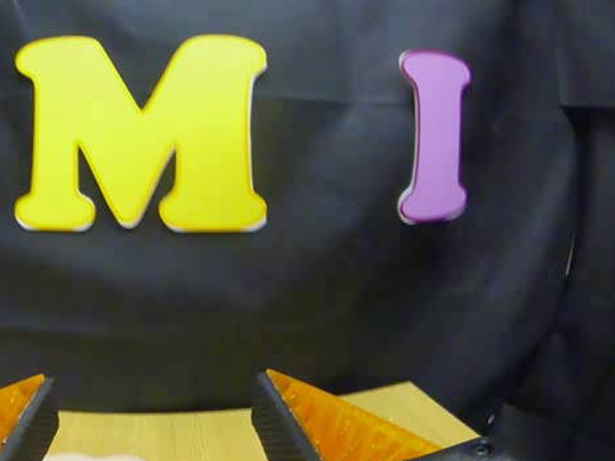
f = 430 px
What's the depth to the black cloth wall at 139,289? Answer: 0.522m.
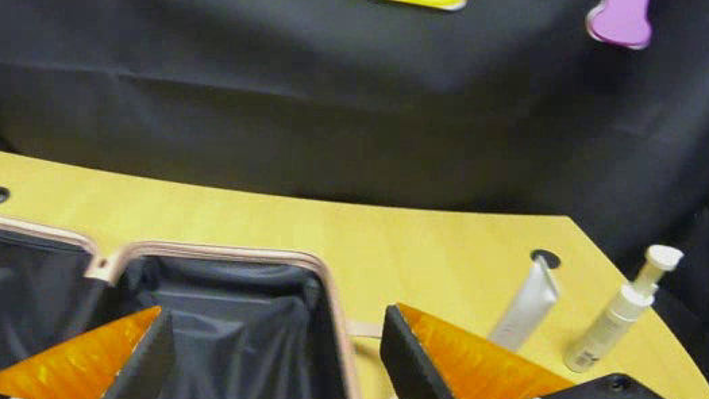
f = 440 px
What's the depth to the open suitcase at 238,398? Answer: 0.303m.
